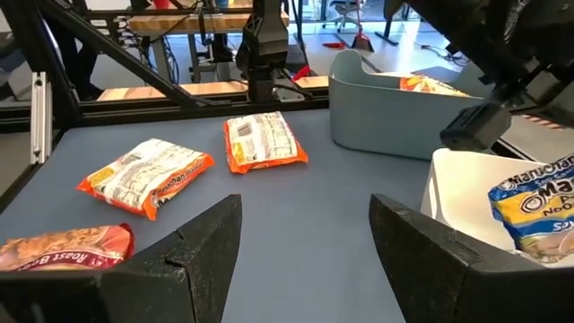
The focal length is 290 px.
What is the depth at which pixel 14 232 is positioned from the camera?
33.3cm

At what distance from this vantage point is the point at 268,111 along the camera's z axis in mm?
590

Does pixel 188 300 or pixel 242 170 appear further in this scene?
pixel 242 170

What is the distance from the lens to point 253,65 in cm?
54.5

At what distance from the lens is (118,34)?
1.42 meters

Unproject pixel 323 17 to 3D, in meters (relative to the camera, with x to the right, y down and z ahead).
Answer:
(0.513, -1.972, 4.057)

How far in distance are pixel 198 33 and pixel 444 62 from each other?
9.466ft

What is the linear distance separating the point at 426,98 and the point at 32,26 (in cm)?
58.2

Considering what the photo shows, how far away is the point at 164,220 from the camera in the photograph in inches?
13.84

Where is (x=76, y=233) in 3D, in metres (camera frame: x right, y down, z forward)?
(-0.216, 0.076, 0.300)

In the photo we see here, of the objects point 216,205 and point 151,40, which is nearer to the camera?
point 216,205

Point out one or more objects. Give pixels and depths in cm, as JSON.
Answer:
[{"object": "grey-green bin", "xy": [386, 113], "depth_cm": 41.1}]

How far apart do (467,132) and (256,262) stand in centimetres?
22.9

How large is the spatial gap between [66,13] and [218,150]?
30.9 centimetres

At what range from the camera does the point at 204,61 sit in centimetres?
246.0

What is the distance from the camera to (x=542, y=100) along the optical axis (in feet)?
0.72

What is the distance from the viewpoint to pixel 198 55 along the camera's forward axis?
245.1 centimetres

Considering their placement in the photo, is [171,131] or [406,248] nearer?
[406,248]
